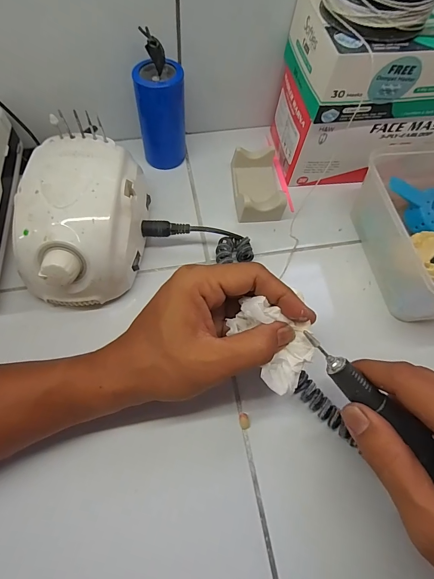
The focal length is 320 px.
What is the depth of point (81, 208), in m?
0.250
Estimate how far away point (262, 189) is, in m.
0.334
